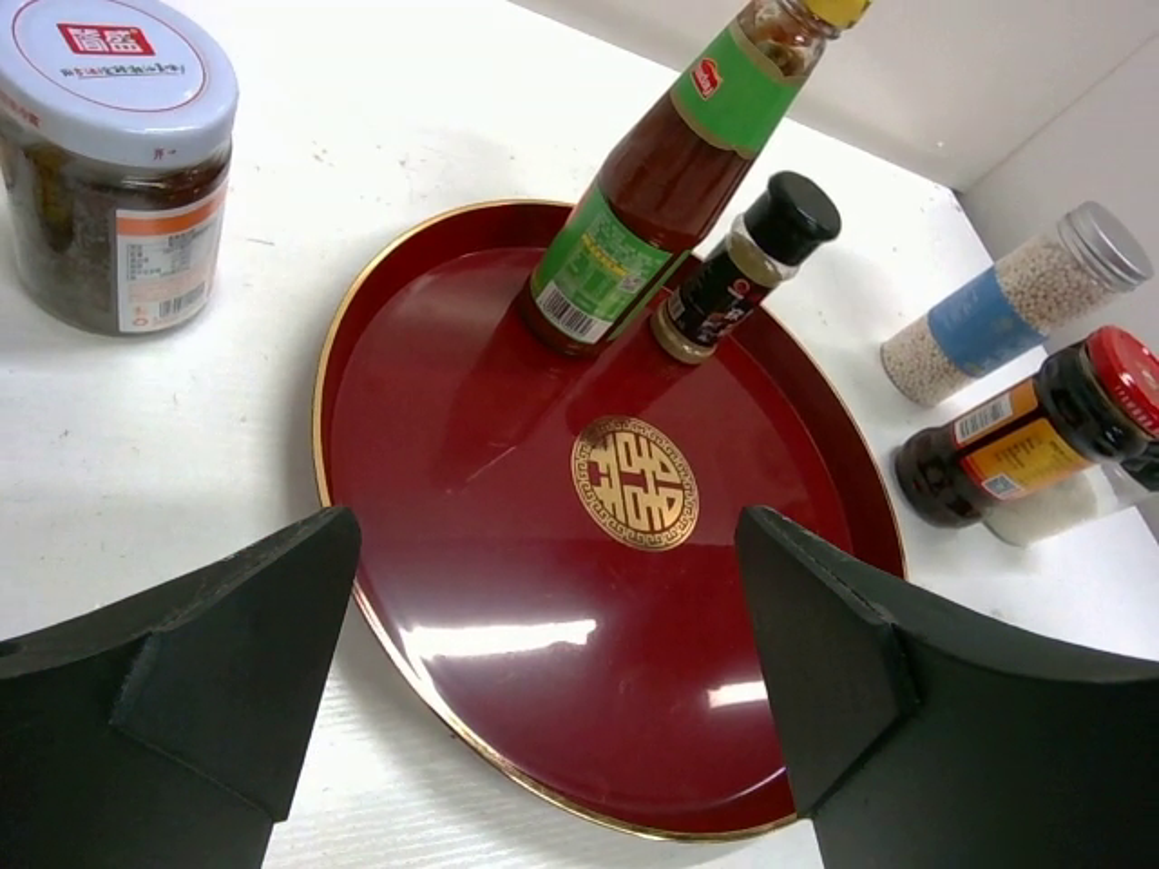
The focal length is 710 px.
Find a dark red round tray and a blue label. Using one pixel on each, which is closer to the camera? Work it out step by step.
Dark red round tray: pixel (545, 498), depth ≈ 30.3 cm
Blue label: pixel (975, 326), depth ≈ 45.1 cm
Comparison: 30.3 < 45.1
Closer: dark red round tray
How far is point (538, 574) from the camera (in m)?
0.284
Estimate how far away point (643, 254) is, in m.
0.290
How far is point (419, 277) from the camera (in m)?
0.327
